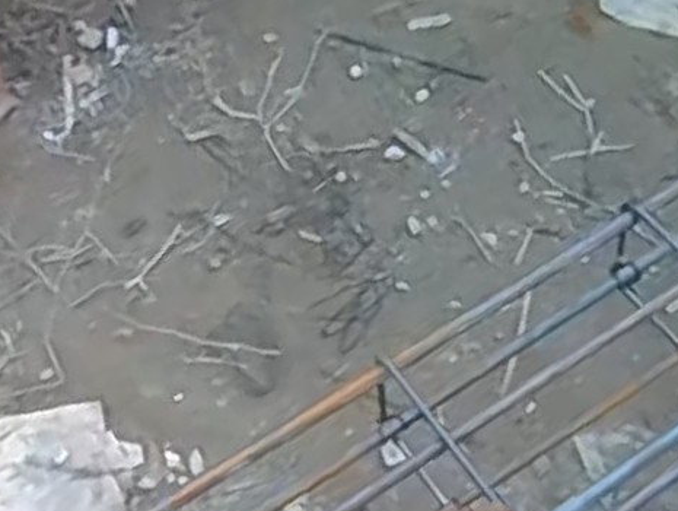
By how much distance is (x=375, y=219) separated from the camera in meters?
1.03

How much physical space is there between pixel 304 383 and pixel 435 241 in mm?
187

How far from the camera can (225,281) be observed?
3.274ft

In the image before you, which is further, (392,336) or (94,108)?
(94,108)

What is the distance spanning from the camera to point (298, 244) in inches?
40.07

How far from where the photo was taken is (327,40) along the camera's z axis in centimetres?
115.9

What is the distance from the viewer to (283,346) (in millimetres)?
951

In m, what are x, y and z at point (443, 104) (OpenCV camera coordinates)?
(0.107, -0.154, 1.101)

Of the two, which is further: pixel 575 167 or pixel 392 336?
pixel 575 167

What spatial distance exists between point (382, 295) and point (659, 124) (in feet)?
1.09

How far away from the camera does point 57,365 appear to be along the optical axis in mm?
965

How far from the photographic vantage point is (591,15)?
3.730 ft

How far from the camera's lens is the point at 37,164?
43.47 inches

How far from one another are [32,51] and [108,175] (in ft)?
0.64

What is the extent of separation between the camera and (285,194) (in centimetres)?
105.2

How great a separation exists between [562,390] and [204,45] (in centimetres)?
54.2

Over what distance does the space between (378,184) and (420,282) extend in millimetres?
118

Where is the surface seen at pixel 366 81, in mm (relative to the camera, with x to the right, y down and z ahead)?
(29, -182, 1127)

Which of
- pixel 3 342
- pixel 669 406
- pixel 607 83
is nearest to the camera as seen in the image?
pixel 669 406

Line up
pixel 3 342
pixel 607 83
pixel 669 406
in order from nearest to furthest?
1. pixel 669 406
2. pixel 3 342
3. pixel 607 83

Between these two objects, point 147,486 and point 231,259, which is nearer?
point 147,486

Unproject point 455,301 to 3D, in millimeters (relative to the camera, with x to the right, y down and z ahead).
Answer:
(104, 41, 966)

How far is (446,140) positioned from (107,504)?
0.47 metres
